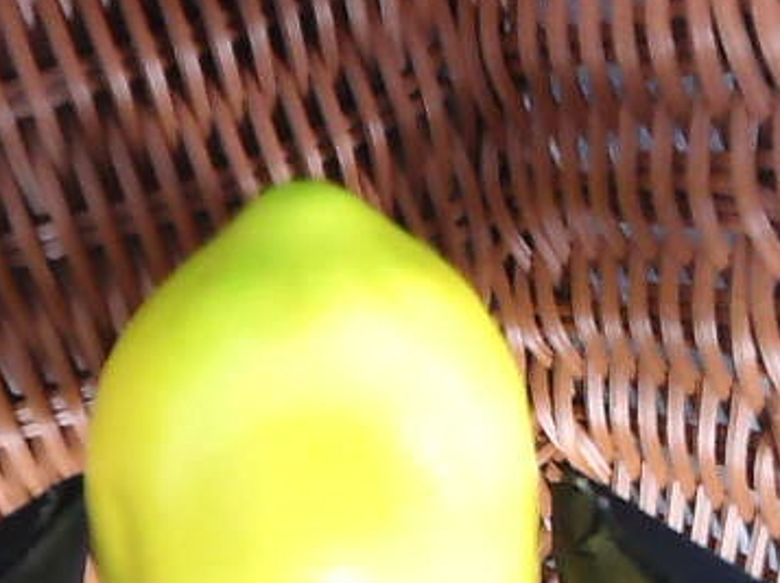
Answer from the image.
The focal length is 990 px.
### I'd like the distance from the camera to the lemon seen at <313, 503>. A rough figure will do.
10 cm

### Q: Based on the wrist camera image, which vertical direction must the end effector shift to point directly at the lemon seen at <313, 503>?
Up

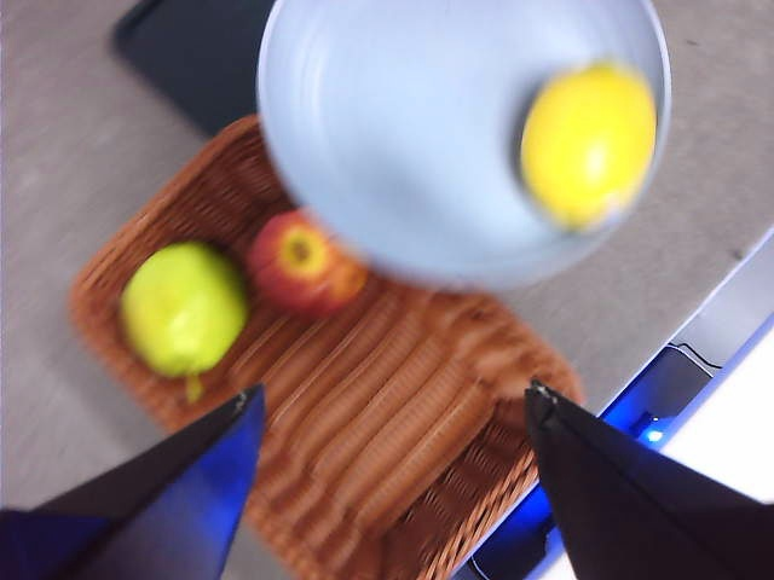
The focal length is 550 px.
### I'd like the distance from the camera to the plate seen at <400, 132>. A rough figure will do.
28 cm

### Q: Based on the wrist camera image, which vertical direction must the end effector shift to point directly at the brown wicker basket seen at <400, 435>?
Down

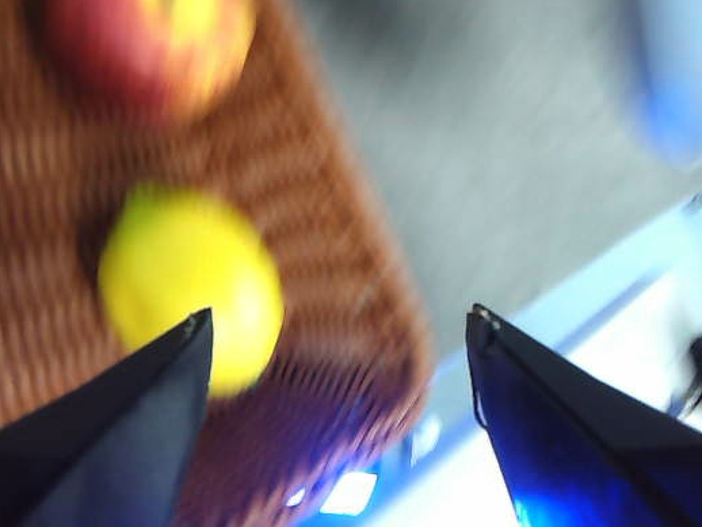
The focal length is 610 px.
### I'd like the distance from the camera to the lemon seen at <190, 275>. A rough figure will do.
22 cm

